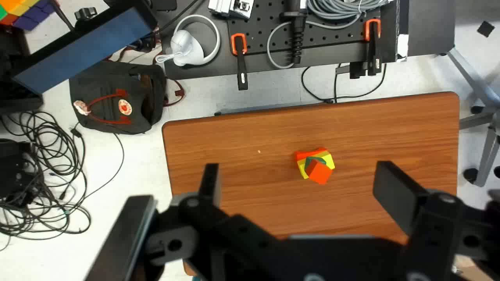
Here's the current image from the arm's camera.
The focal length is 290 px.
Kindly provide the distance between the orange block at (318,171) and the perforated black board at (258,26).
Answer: Around 0.308 m.
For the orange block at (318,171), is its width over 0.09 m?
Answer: No.
